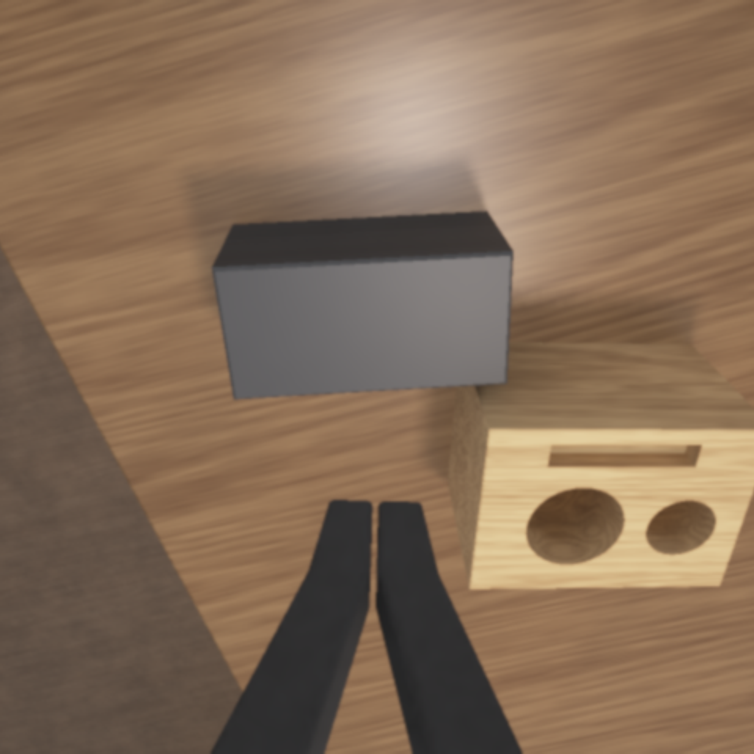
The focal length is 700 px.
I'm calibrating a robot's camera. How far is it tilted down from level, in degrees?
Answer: 61
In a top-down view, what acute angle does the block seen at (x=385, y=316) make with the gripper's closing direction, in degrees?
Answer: 4
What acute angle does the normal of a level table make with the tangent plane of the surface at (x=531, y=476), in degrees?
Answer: 90
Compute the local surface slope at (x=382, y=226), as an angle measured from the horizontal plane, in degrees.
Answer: 90
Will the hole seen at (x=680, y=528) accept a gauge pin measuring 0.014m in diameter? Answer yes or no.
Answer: yes
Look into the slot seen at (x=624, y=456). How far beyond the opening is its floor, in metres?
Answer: 0.009
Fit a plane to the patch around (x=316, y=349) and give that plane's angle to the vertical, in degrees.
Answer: 90
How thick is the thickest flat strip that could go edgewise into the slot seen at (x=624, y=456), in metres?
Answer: 0.010
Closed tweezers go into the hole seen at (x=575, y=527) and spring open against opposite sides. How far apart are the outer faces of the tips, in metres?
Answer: 0.039
